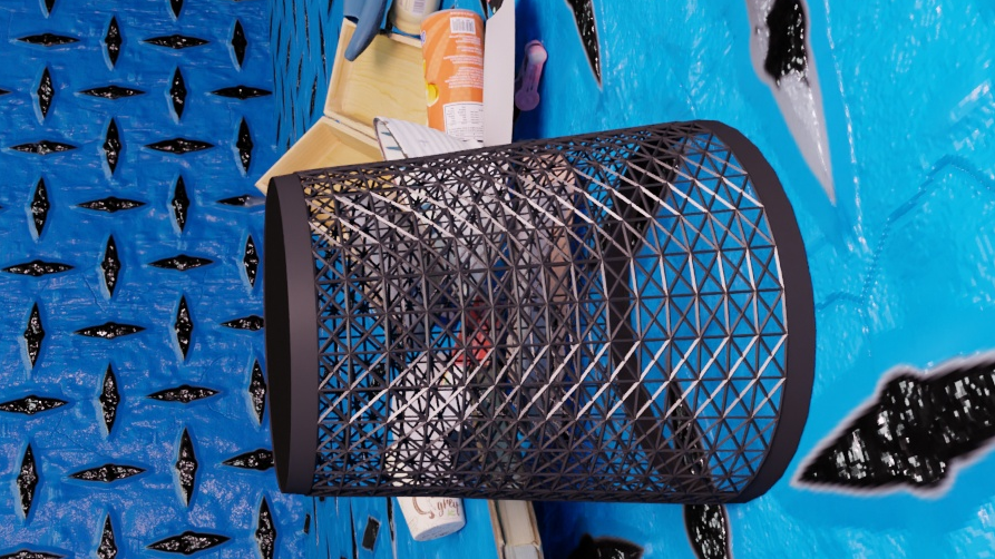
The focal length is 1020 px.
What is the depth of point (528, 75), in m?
0.83
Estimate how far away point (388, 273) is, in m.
0.83
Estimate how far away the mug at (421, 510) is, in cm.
114.6
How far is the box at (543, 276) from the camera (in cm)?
82.2
